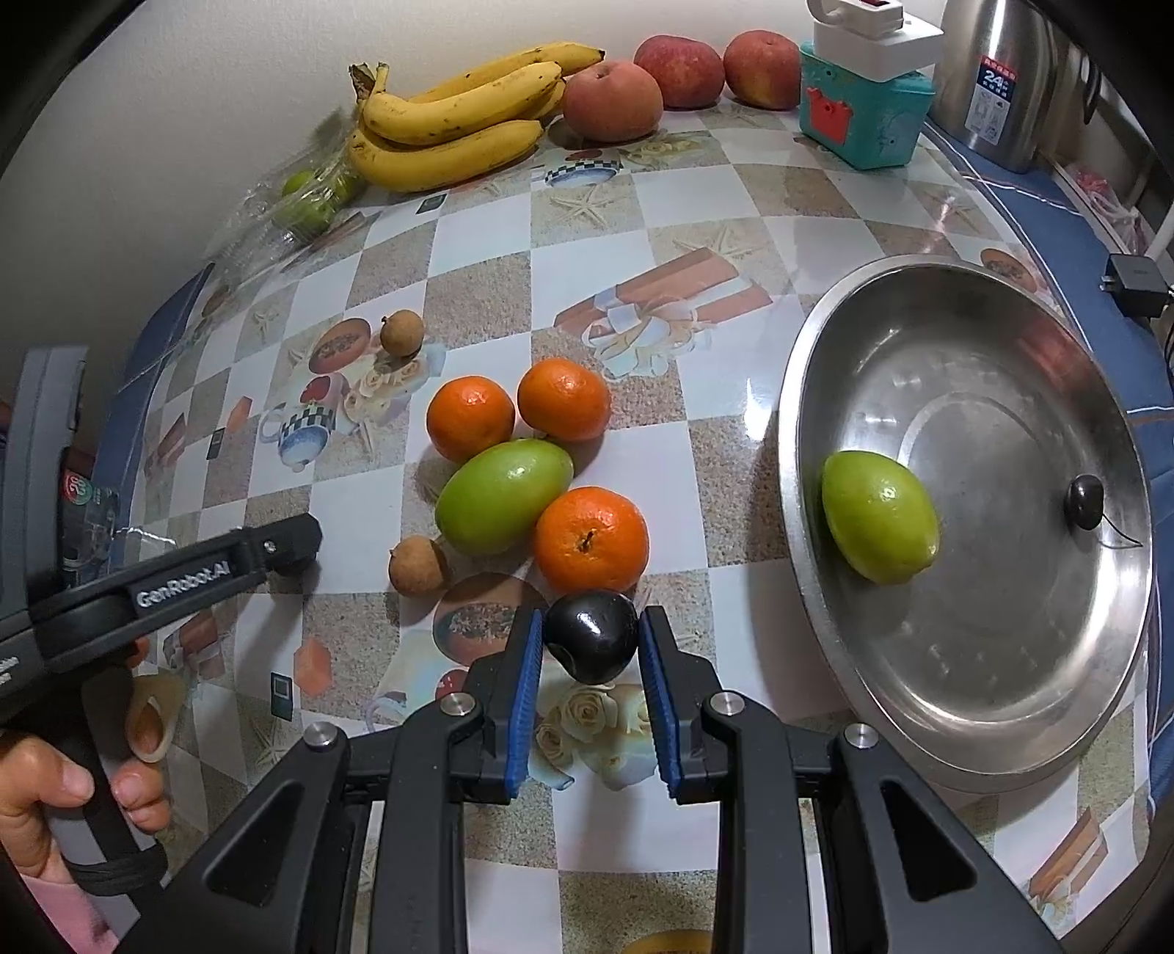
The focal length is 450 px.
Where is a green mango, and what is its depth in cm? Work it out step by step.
Location: (499, 494)
Edge pixels: (450, 544), (551, 443)
Size in pixels = sqrt((551 - 450)^2 + (544 - 443)^2) = 143 px
True size ≈ 5.3 cm
Depth = focal length * true size / size in pixels = 450 * 5.3 / 143 = 16.7 cm
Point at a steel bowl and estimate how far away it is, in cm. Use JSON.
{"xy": [890, 336], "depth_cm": 16.3}
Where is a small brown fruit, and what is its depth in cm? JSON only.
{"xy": [417, 568], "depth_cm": 16.7}
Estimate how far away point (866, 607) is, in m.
0.144
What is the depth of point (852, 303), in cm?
14.9
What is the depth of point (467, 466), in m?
0.162
